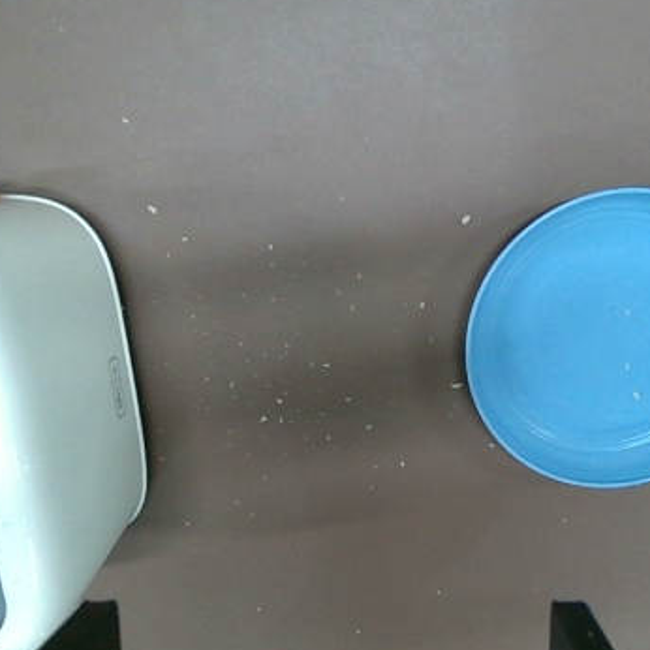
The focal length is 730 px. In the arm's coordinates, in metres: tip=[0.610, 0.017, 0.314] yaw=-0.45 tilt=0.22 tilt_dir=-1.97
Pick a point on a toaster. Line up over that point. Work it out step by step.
Toaster: pixel (2, 371)
Spot straight below the gripper: (361, 286)
Error right in the image ≈ -0.160 m
Error up in the image ≈ -0.001 m
Image right, in the arm's axes = (cos(yaw), sin(yaw)) = (cos(-0.45), sin(-0.45)) = (0.900, -0.435)
Image up, in the arm's axes = (-sin(yaw), cos(yaw)) = (0.435, 0.900)
Move = error right · image right + error up · image up = -0.160 · (0.900, -0.435) + (-0.001) · (0.435, 0.900) = (-0.144, 0.069) m
New position = tip + move = (0.610, 0.017) + (-0.144, 0.069) = (0.466, 0.086) m
Distance to move = √((-0.144)² + 0.069²) = 0.160 m
Lined up to begin with (within 0.02 m)? 0.160 ≥ 0.02, so no
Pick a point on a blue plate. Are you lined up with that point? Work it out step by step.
Blue plate: pixel (622, 337)
Spot straight below the gripper: (361, 286)
Error right in the image ≈ 0.172 m
Error up in the image ≈ -0.036 m
Image right, in the arm's axes = (cos(yaw), sin(yaw)) = (cos(-0.45), sin(-0.45)) = (0.900, -0.435)
Image up, in the arm's axes = (-sin(yaw), cos(yaw)) = (0.435, 0.900)
Move = error right · image right + error up · image up = 0.172 · (0.900, -0.435) + (-0.036) · (0.435, 0.900) = (0.139, -0.107) m
New position = tip + move = (0.610, 0.017) + (0.139, -0.107) = (0.749, -0.090) m
Distance to move = √(0.139² + (-0.107)²) = 0.175 m
Lined up (within 0.02 m)? 0.175 ≥ 0.02, so no
